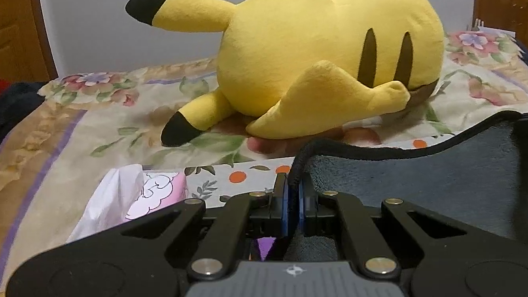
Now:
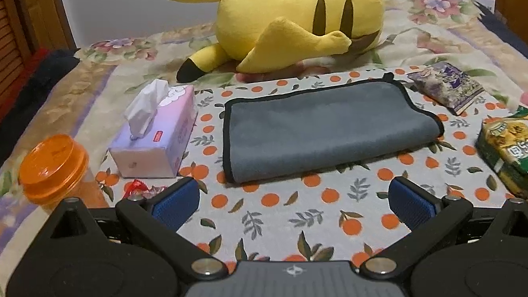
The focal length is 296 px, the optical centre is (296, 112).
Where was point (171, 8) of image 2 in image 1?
[161, 37]
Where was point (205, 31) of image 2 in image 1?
[200, 70]
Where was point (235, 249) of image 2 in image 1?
out of view
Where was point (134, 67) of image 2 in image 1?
[107, 115]
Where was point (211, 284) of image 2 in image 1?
on the gripper
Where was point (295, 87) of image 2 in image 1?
hidden
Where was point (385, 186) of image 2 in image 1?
out of view
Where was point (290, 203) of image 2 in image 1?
out of view
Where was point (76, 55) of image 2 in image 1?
[40, 91]
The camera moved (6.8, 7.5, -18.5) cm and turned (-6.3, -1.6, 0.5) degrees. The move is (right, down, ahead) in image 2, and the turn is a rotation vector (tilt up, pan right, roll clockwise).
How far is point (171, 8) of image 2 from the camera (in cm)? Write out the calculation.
In image 1: (161, 37)
Lens distortion: too large to triangulate
Depth ≈ 154.2 cm
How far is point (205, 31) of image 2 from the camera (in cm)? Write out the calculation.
In image 1: (200, 70)
Lens distortion: small
Without the rotation = (200, 70) rotated by (6.3, 1.6, -0.5) degrees = (207, 37)
Parallax in y = 37 - 31 = 6 px, too small to triangulate
Depth ≈ 88.4 cm
